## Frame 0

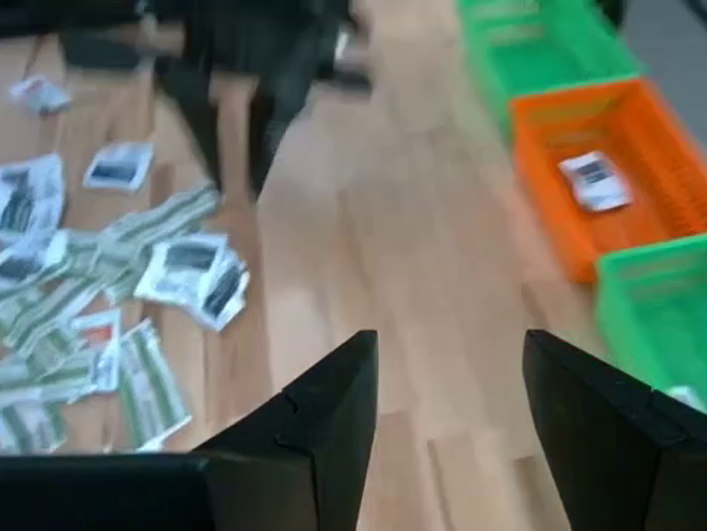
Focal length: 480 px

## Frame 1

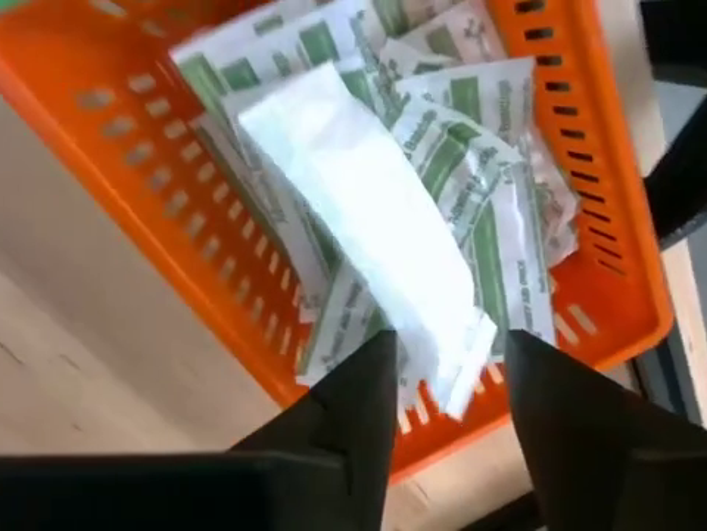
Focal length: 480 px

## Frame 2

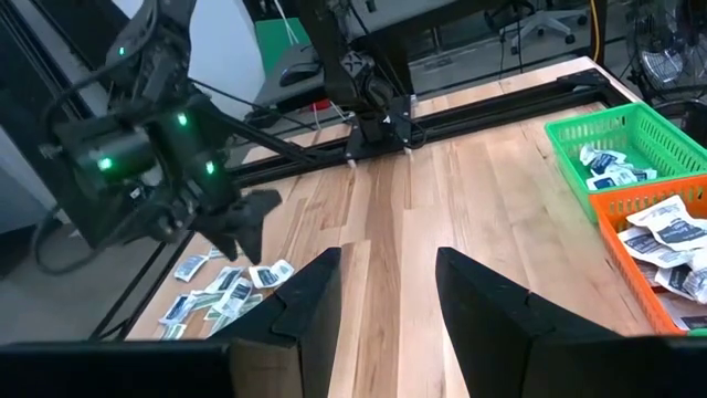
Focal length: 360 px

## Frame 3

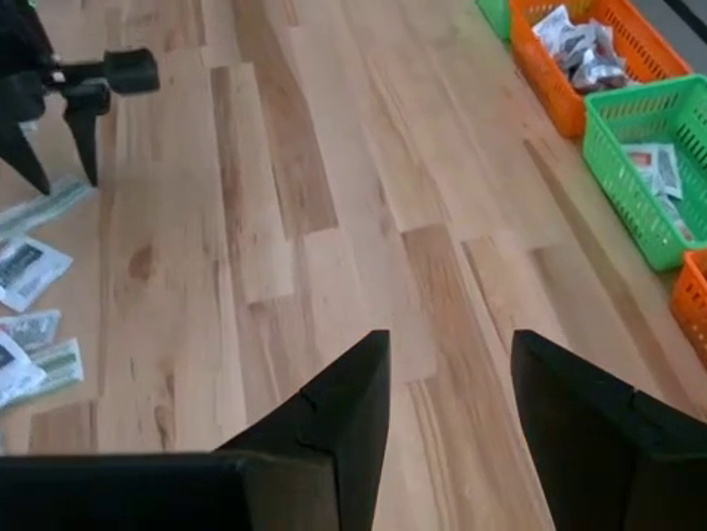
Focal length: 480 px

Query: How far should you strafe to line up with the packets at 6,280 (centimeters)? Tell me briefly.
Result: 31.0 cm to the left, roughly.
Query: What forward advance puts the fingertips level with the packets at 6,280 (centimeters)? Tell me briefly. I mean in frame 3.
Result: Roughly 22.5 cm ahead of the tips.
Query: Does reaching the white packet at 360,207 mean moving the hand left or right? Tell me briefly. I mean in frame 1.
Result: Left for the white packet at 360,207.
